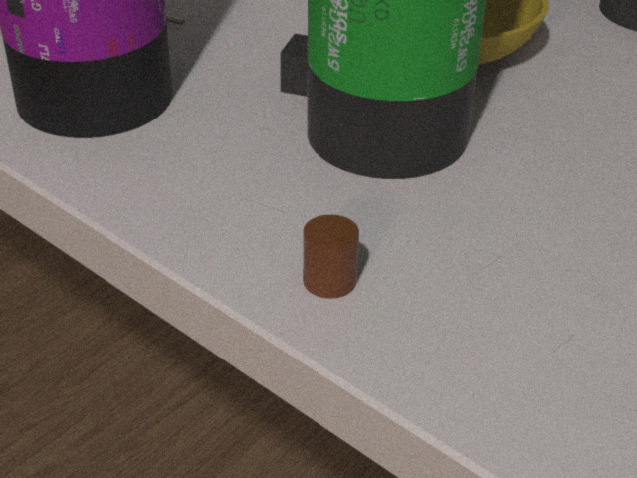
Which is nearer to the camera, would you say: the cylinder at (330, 256) or the spot at pixel (139, 310)? -> cylinder at (330, 256)
Which is nearer to the camera, would you say: the spot at pixel (253, 313) or the spot at pixel (72, 368)? -> spot at pixel (253, 313)
Would the spot at pixel (21, 50) be more than 800 mm from the camera in this shot? -> no
Need depth of the spot at pixel (437, 74) from the camera. In millimeters, please. -> 414
How far apart are the cylinder at (330, 256) and the spot at pixel (253, 313) in real space, point to point? In millimeters, please. -> 36
How far are the spot at pixel (137, 119) and the spot at pixel (139, 310) from each other? In millimeters, please. -> 1054
I need to know if the spot at pixel (137, 119) is closer than 820 mm to the camera. -> yes
Tell me the distance from the camera to the spot at pixel (26, 62). In millimeters, please. -> 448
